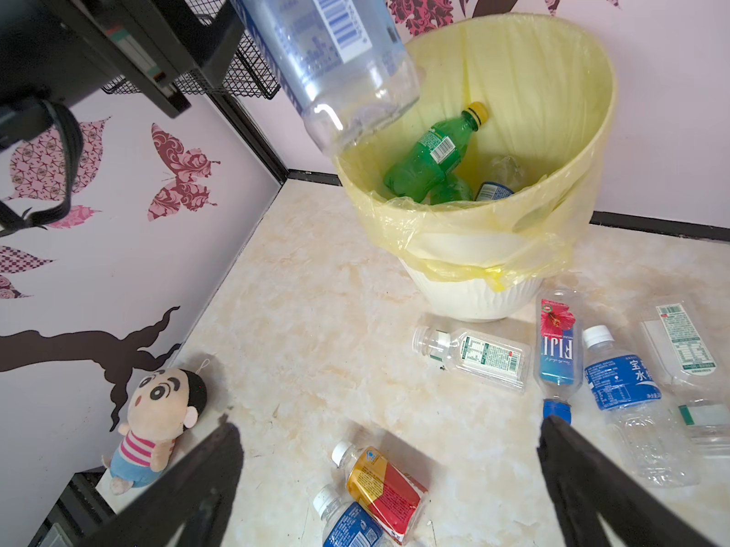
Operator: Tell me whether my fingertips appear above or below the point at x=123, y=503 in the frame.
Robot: above
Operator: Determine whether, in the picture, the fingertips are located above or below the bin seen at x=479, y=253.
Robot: below
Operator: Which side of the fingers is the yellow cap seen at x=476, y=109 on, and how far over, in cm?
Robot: 12.4 right
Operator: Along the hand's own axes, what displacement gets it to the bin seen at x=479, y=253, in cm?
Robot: 8.5 right / 3.3 down / 18.9 forward
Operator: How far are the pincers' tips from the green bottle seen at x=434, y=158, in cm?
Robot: 36.2
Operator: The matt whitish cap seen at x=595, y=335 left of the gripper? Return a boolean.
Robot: false
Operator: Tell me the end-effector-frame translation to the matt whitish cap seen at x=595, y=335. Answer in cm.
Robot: 26.8 right / 17.0 down / 24.6 forward
